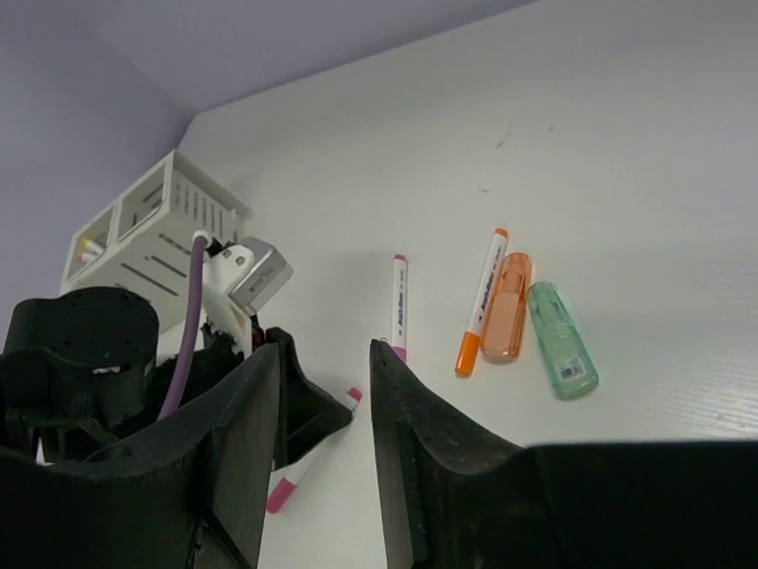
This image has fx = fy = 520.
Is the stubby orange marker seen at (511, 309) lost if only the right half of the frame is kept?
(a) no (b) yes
a
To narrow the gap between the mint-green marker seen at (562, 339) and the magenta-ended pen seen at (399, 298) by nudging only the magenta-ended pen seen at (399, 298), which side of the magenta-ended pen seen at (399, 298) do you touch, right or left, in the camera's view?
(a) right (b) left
b
